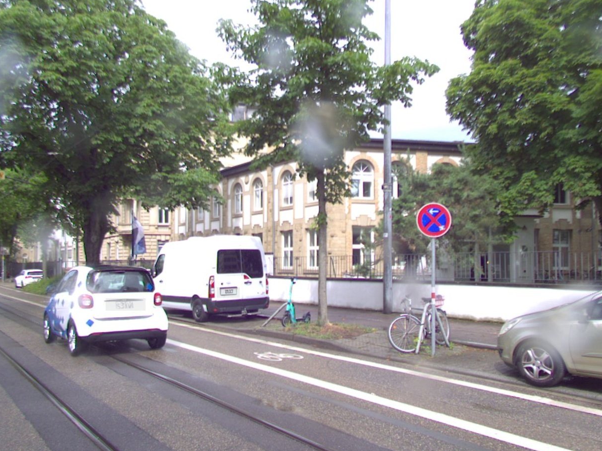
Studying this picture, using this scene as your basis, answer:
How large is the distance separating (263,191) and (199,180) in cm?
1042

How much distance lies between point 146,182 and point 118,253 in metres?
33.3

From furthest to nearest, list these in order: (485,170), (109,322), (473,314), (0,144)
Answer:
(0,144), (485,170), (473,314), (109,322)

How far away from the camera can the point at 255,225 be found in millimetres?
32136

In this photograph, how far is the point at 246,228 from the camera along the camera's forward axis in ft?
107

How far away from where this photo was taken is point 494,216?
19.7 m

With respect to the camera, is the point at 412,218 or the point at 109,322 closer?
the point at 109,322

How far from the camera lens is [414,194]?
20972 millimetres

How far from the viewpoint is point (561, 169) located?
19.0 metres

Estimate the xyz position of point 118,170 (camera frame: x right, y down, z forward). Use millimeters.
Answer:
(-8575, -2471, 23227)

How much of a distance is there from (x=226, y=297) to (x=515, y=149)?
12.6 m

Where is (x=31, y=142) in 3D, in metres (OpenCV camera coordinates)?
(-15.82, -4.76, 29.04)

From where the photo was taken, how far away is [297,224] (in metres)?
28.6

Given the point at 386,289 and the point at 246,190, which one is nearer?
the point at 386,289

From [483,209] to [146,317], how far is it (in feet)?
50.2

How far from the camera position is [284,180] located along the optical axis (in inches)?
1192

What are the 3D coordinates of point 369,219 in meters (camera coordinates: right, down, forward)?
(3.58, -0.31, 26.42)

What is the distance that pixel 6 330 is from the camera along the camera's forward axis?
38.6 ft

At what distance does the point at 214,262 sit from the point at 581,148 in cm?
1389

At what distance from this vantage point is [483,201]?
19.6 metres

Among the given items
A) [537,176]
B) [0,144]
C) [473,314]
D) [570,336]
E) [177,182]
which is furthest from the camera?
[0,144]

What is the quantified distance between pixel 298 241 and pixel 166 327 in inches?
817
